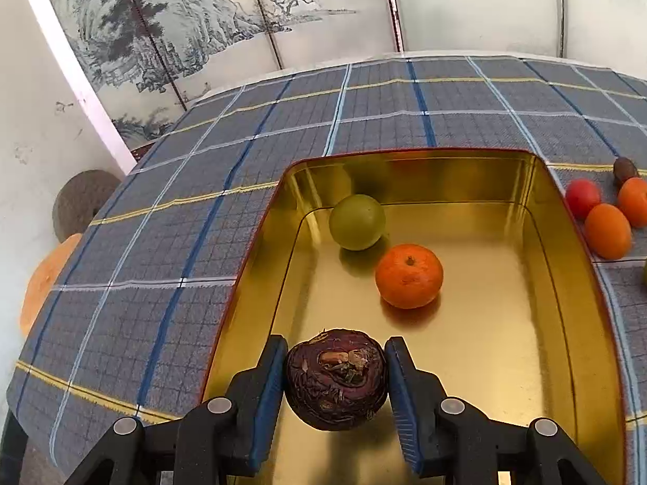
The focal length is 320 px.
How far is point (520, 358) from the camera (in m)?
0.149
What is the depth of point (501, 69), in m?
0.388
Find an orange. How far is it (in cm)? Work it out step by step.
Pixel: (409, 271)
Endpoints: (376, 281), (442, 270)
Size in the image = √((442 − 376)² + (281 − 270)²) = 67 px
Real size ≈ 3.7 cm
Depth = focal length × real size / size in the image = 320 × 3.7 / 67 = 17.7 cm
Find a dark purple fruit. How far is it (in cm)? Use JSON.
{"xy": [337, 372], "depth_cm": 9.6}
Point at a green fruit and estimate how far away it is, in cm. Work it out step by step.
Pixel: (357, 219)
Endpoints: (337, 242), (377, 202)
Size in the image = √((377 − 337)² + (242 − 202)²) = 57 px
Real size ≈ 3.7 cm
Depth = focal length × real size / size in the image = 320 × 3.7 / 57 = 20.8 cm
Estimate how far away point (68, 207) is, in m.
1.103
